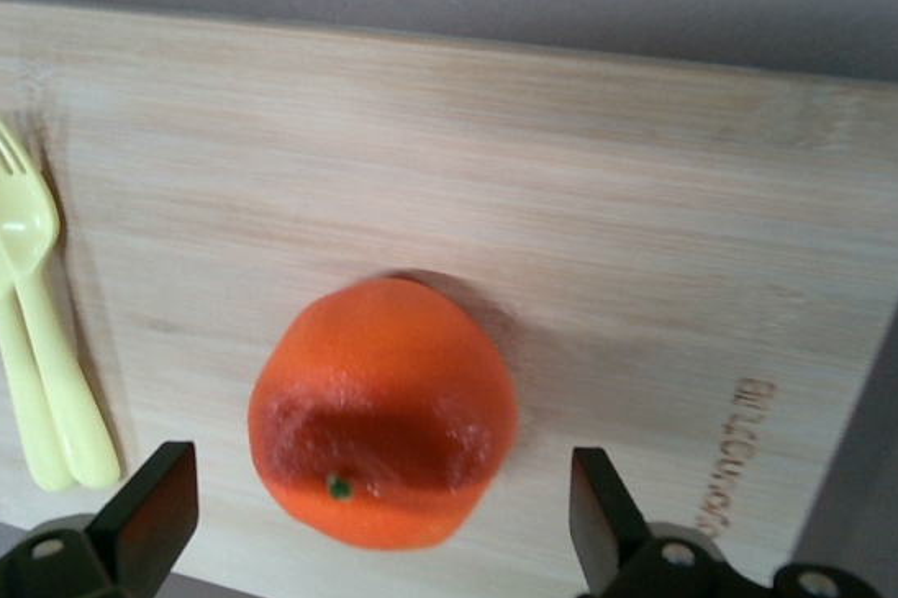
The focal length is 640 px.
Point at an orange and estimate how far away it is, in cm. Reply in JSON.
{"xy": [384, 412], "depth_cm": 15.6}
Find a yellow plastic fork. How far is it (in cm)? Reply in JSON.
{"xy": [35, 284], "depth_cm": 22.3}
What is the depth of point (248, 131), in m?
0.192
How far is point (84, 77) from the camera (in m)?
0.198
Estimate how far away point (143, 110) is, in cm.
19.7
